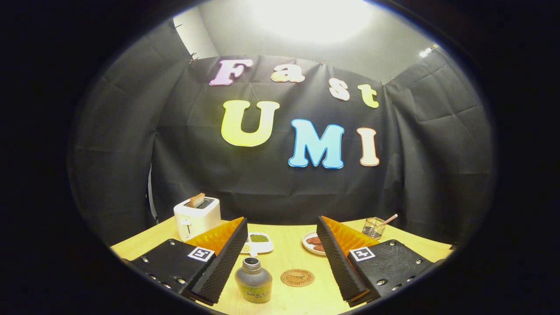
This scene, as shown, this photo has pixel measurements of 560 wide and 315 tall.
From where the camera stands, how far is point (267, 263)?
30.4 cm

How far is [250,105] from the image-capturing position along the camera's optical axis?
0.712 m

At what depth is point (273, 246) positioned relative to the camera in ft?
1.255

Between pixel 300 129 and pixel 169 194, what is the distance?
2.771 ft

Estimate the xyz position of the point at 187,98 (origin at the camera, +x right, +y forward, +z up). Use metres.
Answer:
(-0.591, 0.644, 0.456)

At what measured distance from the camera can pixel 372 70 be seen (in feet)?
3.123

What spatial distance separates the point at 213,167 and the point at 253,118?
1.171ft

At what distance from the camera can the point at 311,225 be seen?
597 mm

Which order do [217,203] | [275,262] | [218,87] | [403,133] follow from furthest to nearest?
[403,133] → [218,87] → [217,203] → [275,262]

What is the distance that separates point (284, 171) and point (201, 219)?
1.506 ft

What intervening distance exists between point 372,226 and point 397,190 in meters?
0.538

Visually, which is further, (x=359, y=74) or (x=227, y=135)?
(x=359, y=74)

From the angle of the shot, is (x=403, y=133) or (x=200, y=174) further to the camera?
(x=403, y=133)

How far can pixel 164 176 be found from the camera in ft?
1.943

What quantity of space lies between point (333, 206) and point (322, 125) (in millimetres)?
524

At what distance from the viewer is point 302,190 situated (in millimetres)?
710

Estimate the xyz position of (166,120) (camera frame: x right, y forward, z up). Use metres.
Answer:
(-0.705, 0.607, 0.290)

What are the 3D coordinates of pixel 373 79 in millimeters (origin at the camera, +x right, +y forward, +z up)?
(858, 938, 920)

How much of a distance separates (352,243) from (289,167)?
0.626 m

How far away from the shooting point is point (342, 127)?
79.5 centimetres

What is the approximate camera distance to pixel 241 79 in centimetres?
73.4

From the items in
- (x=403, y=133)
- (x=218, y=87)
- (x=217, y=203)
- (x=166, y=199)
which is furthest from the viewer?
(x=403, y=133)

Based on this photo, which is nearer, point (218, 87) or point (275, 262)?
point (275, 262)
